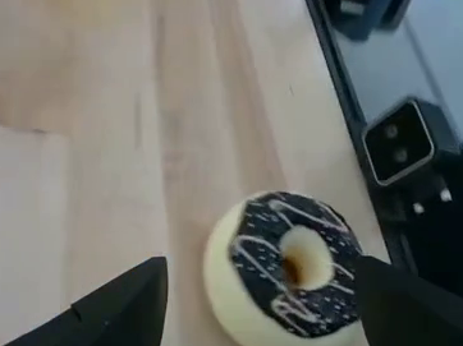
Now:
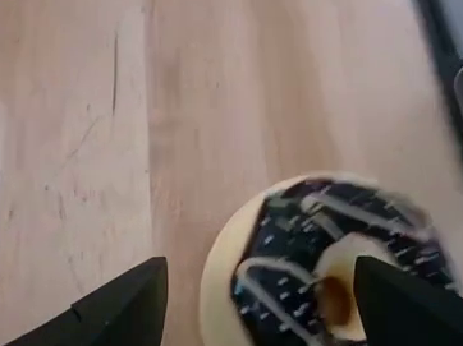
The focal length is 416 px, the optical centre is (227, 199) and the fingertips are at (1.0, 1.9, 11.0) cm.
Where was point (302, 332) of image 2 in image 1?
[274, 280]
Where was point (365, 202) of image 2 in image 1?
[306, 207]
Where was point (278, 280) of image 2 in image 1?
[258, 248]
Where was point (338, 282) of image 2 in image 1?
[290, 262]
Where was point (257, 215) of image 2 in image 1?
[244, 209]
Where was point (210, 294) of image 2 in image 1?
[213, 259]
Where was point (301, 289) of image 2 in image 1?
[272, 254]
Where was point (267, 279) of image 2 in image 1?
[252, 248]
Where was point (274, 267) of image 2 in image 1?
[256, 241]
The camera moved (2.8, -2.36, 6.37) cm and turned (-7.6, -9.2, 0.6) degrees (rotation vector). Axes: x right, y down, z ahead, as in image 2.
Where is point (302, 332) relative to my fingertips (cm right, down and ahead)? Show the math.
Same point in image 1: (274, 280)
Lens distortion: small
Without the rotation = (274, 280) rotated by (7.6, 9.2, -0.6) degrees = (343, 225)
Parallax in y = 225 - 332 = -107 px
Pixels from centre = 225 - 199 = 26 px
Depth = (focal length * move down - pixels from centre * move ahead) / parallax = (416 * (-2.36) - 26 * 6.37) / (-107) = (-981.76 - 165.62) / (-107) = -1147.38 / (-107) = 10.7 cm
Right of the camera = (x - centre x) * depth / focal length = (302 - 227) * 10.7 / 416 = 1.9 cm
Down from the camera = (y - centre y) * depth / focal length = (332 - 199) * 10.7 / 416 = 3.4 cm
Offset = (right, down, depth) - fingertips = (1.9, 3.4, 10.7) - (1.0, 1.9, 11.0) = (0.9, 1.5, -0.3) cm
Between the fingers? maybe
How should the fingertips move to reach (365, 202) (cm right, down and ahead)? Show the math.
Same point in image 1: (306, 207)
Lens distortion: small
Without the rotation = (306, 207) rotated by (7.6, 9.2, -0.6) degrees = (379, 149)
Parallax in y = 149 - 202 = -53 px
Pixels from centre = 149 - 199 = -50 px
Depth = (focal length * move down - pixels from centre * move ahead) / parallax = (416 * (-2.36) - (-50) * 6.37) / (-53) = (-981.76 - (-318.5)) / (-53) = -663.26 / (-53) = 12.5 cm
Right of the camera = (x - centre x) * depth / focal length = (365 - 227) * 12.5 / 416 = 4.1 cm
Down from the camera = (y - centre y) * depth / focal length = (202 - 199) * 12.5 / 416 = 0.1 cm
Offset = (right, down, depth) - fingertips = (4.1, 0.1, 12.5) - (1.0, 1.9, 11.0) = (3.1, -1.8, 1.5) cm
Between the fingers? no
